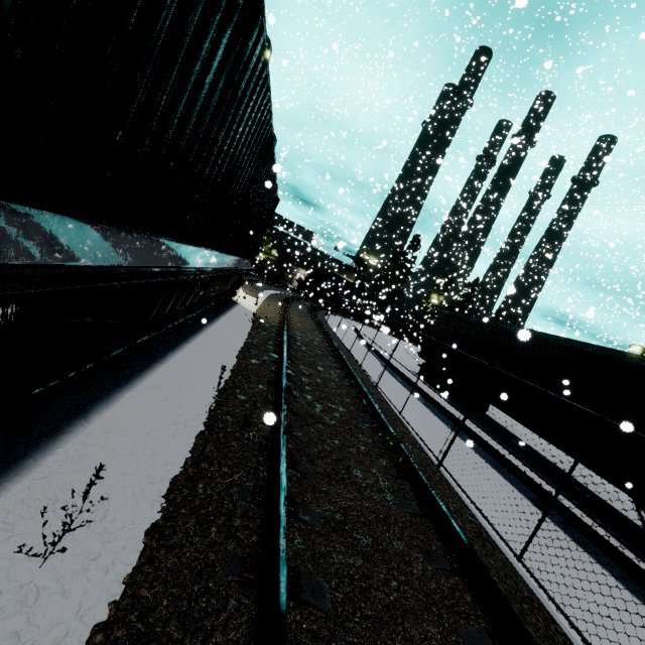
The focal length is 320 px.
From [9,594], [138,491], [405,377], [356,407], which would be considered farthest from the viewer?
[405,377]

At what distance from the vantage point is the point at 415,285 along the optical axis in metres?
68.8

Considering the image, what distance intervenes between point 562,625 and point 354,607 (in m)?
2.79

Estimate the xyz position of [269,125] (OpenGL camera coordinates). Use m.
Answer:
(-0.90, 3.35, -5.48)

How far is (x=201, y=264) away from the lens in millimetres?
4363

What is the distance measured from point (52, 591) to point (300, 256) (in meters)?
56.7

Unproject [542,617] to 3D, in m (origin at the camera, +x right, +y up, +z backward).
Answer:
(2.23, -2.98, -3.26)

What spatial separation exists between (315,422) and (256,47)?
478cm

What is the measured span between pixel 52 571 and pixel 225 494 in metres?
1.22

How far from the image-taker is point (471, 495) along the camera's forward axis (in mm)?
6375

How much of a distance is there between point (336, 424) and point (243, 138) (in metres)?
4.47

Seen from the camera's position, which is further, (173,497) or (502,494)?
(502,494)

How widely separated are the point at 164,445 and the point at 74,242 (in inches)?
80.1

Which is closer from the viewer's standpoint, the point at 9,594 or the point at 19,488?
the point at 9,594

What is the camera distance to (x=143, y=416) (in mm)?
3207

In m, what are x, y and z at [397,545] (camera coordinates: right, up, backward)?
(0.74, -2.19, -3.17)

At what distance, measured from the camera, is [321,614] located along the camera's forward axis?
2141 millimetres

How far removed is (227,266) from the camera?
6.37m

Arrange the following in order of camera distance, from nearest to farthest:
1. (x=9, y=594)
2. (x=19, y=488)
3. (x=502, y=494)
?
(x=9, y=594)
(x=19, y=488)
(x=502, y=494)

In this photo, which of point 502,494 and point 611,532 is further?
point 502,494

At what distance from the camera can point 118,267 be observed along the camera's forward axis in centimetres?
219

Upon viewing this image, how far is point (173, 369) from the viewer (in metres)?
4.43

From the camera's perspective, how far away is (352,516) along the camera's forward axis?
10.7 ft
